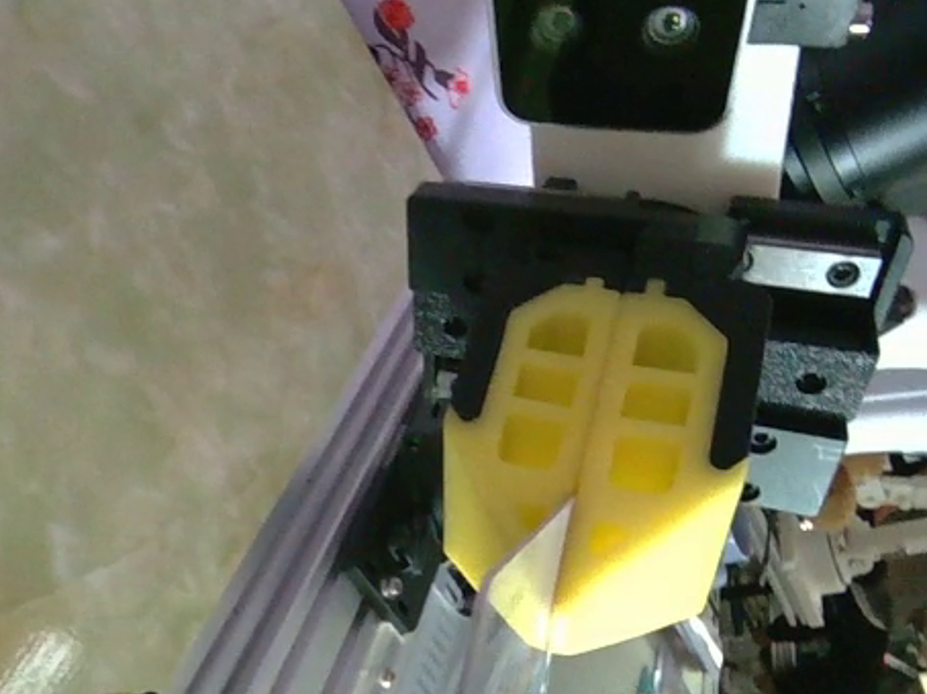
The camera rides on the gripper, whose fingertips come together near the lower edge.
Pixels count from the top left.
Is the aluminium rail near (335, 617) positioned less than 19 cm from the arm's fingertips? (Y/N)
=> N
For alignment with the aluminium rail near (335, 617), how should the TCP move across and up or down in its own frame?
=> left 2.8 cm, down 22.7 cm
